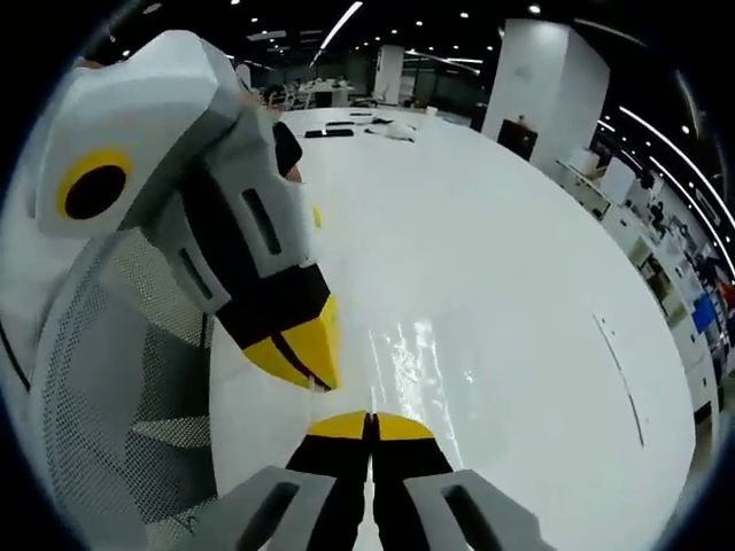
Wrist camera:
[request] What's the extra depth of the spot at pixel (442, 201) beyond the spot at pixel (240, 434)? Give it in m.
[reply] Approximately 0.279 meters.
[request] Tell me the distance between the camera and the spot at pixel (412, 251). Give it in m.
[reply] 0.339 meters from the camera.
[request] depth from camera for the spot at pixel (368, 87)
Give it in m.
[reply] Depth: 3.937 meters.
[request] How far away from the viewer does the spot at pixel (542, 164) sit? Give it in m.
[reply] Maybe 1.705 meters.
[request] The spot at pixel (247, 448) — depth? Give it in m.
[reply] Around 0.163 meters.
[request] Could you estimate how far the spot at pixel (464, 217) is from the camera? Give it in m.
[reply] I'd say 0.421 meters.
